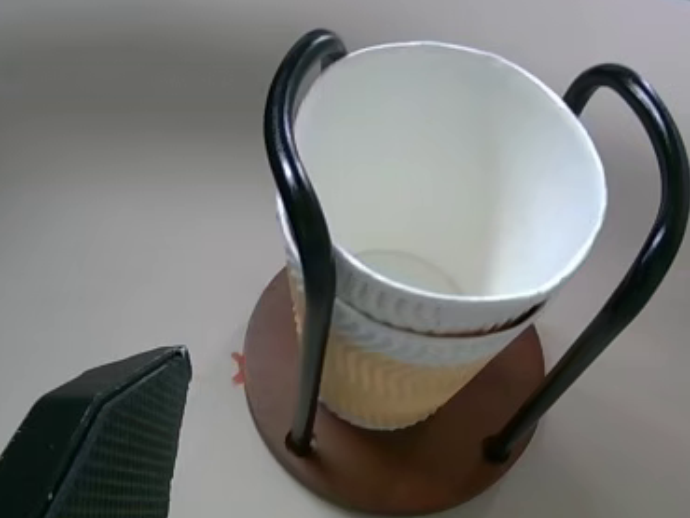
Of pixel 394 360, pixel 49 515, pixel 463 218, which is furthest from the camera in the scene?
pixel 463 218

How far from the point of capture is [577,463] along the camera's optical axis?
242 mm

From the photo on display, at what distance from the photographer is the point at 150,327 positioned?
0.840ft

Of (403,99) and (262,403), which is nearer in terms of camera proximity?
(403,99)

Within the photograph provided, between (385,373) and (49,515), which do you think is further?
(385,373)

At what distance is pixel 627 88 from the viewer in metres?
0.161

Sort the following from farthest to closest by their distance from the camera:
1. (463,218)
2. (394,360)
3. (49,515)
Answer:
(463,218) → (394,360) → (49,515)

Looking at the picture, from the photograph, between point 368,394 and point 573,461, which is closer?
point 368,394

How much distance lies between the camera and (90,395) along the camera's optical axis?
0.253 ft

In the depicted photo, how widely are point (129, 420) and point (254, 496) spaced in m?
0.162

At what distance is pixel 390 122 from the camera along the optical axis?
19.5cm

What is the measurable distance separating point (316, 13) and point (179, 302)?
0.520 feet

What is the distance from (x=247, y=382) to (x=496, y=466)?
0.285ft

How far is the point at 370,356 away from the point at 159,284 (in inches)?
4.52

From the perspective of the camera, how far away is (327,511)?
0.231 meters

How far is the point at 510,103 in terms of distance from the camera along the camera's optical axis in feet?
0.603

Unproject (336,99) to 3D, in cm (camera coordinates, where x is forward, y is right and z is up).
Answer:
(17.9, -0.2, 3.8)

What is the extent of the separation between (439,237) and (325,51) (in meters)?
0.081

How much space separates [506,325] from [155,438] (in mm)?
95

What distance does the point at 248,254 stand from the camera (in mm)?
275

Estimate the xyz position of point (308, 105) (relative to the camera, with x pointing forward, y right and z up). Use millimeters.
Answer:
(165, -8, 34)

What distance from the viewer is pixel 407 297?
14.7cm

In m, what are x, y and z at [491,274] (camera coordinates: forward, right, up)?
(0.213, 0.043, -0.005)
